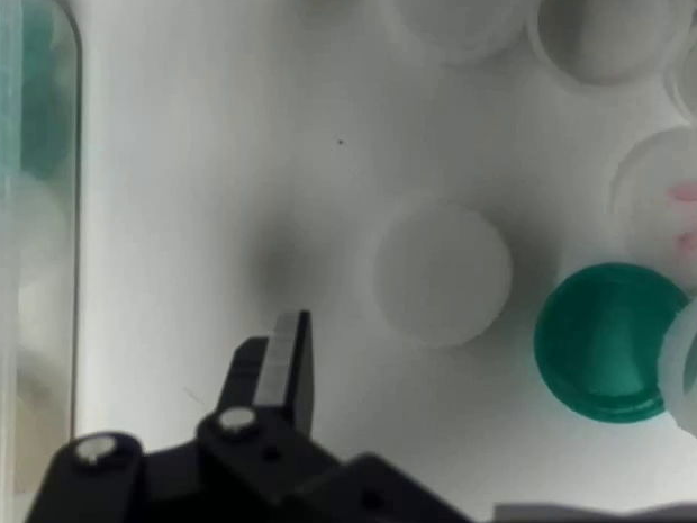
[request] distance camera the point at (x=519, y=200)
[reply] About 207 millimetres
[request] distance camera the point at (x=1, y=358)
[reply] About 189 millimetres
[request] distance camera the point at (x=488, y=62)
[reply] About 209 millimetres
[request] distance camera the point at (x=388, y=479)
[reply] About 94 millimetres
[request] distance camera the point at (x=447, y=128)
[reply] About 211 millimetres
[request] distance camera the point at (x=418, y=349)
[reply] About 212 millimetres
